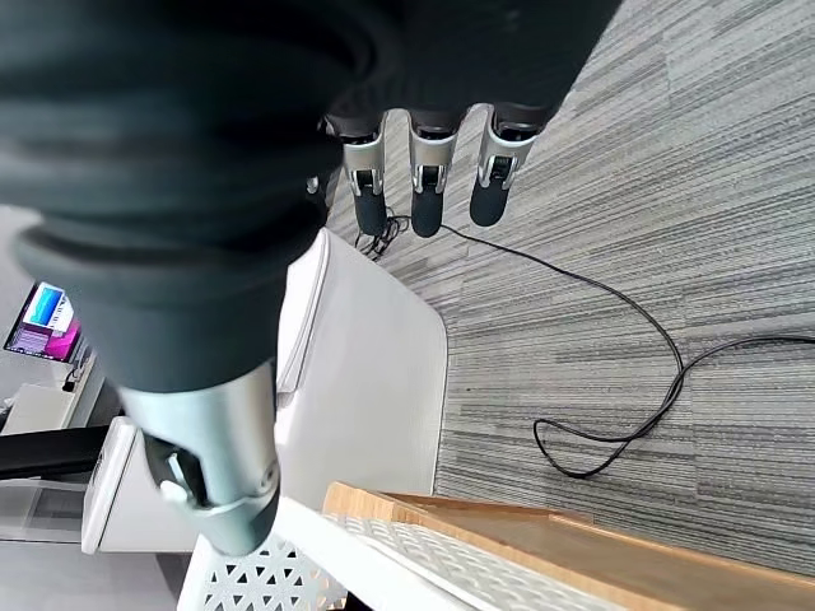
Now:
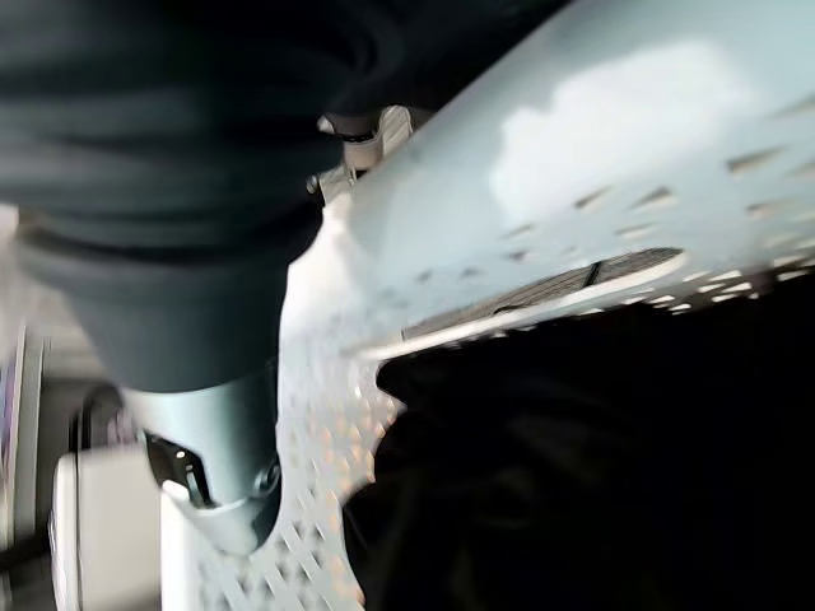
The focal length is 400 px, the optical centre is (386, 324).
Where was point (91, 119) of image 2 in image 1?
on the gripper
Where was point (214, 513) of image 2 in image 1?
on the gripper
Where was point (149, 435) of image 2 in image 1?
on the gripper
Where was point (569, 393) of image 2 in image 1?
out of view
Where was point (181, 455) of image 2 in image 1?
on the gripper
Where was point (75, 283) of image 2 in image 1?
on the gripper
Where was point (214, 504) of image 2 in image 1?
on the gripper
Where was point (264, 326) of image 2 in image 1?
on the gripper
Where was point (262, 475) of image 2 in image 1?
on the gripper
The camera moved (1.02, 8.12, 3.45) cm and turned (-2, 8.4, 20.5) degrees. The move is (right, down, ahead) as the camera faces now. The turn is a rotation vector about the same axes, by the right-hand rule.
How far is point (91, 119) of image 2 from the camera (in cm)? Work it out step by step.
In image 1: it moves with the camera, so can't triangulate
Estimated depth ≈ 3.9 cm
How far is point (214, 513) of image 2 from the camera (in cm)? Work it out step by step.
In image 1: it moves with the camera, so can't triangulate
Estimated depth ≈ 8.0 cm
